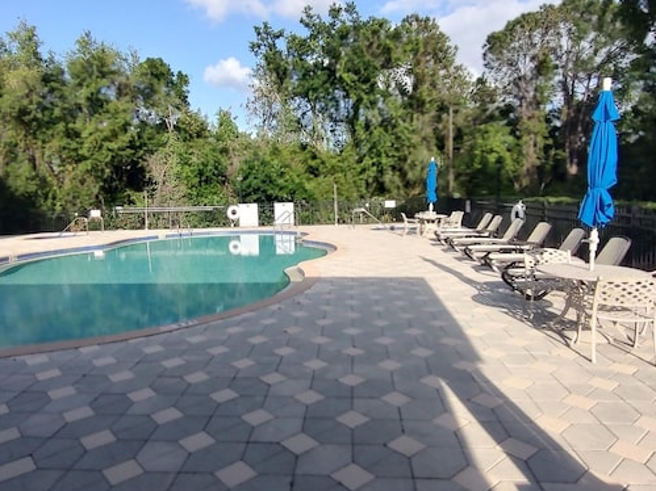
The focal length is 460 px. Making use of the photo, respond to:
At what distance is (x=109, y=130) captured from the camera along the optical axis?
71.6 ft

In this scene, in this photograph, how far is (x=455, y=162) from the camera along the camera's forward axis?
86.6 ft

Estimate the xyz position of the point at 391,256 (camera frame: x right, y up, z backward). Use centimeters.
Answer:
(139, -24, -1034)

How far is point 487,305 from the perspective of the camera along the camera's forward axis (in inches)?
236

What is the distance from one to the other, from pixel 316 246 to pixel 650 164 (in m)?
12.1

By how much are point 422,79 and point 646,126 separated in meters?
11.6

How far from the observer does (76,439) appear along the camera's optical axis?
9.23ft

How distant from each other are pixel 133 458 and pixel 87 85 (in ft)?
77.5

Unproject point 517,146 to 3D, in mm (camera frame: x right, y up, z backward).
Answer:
(10686, 5631, -26552)

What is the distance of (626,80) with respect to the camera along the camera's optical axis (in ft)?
78.8

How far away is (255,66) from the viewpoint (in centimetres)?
2642

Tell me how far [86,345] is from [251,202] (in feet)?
53.0

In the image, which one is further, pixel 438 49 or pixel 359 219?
pixel 438 49

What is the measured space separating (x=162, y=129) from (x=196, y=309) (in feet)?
65.4

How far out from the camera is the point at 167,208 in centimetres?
2014

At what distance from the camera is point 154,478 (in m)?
2.40

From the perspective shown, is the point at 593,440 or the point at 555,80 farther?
the point at 555,80

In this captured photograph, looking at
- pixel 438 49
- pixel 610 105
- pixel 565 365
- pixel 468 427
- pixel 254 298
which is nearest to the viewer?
pixel 468 427

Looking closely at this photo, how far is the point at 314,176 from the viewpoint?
23.6 m

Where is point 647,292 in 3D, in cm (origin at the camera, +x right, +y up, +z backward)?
(263, -38, -392)

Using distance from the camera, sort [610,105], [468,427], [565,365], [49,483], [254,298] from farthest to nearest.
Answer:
[254,298]
[610,105]
[565,365]
[468,427]
[49,483]

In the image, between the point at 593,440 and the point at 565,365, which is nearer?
the point at 593,440

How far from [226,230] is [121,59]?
11.7 m
